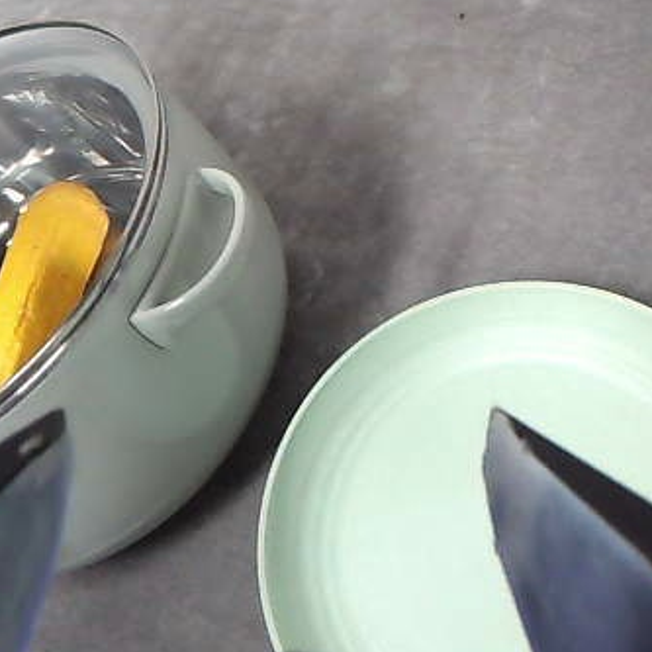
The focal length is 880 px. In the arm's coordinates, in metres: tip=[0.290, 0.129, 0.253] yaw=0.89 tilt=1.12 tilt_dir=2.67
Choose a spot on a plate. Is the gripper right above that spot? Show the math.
Plate: pixel (421, 470)
Where the gripper would land: below the image
Gap right in the image: about -0.028 m
Gap up in the image: about 0.108 m
Image right, in the arm's axes = (cos(yaw), sin(yaw)) = (cos(0.89), sin(0.89)) = (0.629, 0.777)
Image up, in the arm's axes = (-sin(yaw), cos(yaw)) = (-0.777, 0.629)
Move = gap right * image right + gap up * image up = -0.028 * (0.629, 0.777) + 0.108 * (-0.777, 0.629) = (-0.102, 0.046) m
Goal = tip + move = (0.290, 0.129) + (-0.102, 0.046) = (0.188, 0.175) m
Distance to move = sqrt((-0.102)^2 + 0.046^2) = 0.112 m
Lined up (within 0.02 m)? 0.112 >= 0.02, so no
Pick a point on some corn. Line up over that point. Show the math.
Corn: pixel (42, 282)
Where the gripper would land: below the image
Gap right in the image: about -0.190 m
Gap up in the image: about 0.204 m
Image right, in the arm's axes = (cos(yaw), sin(yaw)) = (cos(0.89), sin(0.89)) = (0.629, 0.777)
Image up, in the arm's axes = (-sin(yaw), cos(yaw)) = (-0.777, 0.629)
Move = gap right * image right + gap up * image up = -0.190 * (0.629, 0.777) + 0.204 * (-0.777, 0.629) = (-0.278, -0.019) m
Goal = tip + move = (0.290, 0.129) + (-0.278, -0.019) = (0.012, 0.110) m
Distance to move = sqrt((-0.278)^2 + (-0.019)^2) = 0.279 m
Lined up already (within 0.02 m)? 0.279 >= 0.02, so no
